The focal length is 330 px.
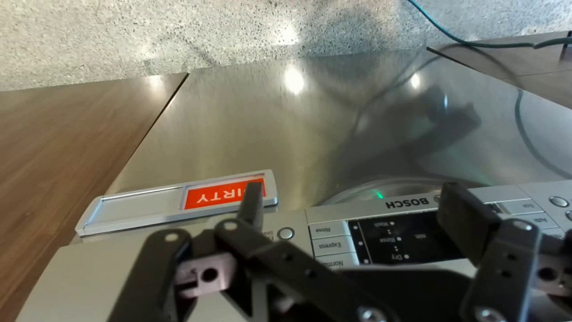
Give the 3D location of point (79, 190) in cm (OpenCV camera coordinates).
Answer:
(-24.0, 3.3, 37.9)

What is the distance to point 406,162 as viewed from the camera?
1.161 ft

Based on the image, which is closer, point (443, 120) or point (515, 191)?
point (515, 191)

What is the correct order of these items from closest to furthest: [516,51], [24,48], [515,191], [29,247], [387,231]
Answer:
[387,231] < [515,191] < [29,247] < [516,51] < [24,48]

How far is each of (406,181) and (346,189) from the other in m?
0.060

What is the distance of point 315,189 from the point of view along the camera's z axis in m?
0.319

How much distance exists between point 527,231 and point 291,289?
87 mm

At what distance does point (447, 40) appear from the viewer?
917 millimetres

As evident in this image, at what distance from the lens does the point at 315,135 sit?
43.3 cm

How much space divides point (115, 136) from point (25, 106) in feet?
1.155

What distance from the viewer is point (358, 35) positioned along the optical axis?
89.9cm

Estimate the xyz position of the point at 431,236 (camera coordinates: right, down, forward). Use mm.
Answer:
(105, 54, 240)

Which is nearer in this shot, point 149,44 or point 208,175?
point 208,175

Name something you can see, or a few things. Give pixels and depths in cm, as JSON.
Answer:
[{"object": "black display", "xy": [402, 241], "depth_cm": 23.8}, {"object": "round button", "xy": [285, 233], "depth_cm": 25.1}]

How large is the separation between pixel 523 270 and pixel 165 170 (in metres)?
0.358

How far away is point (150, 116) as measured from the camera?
1.856ft

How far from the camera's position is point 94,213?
0.302 meters

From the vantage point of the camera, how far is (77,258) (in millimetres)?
259
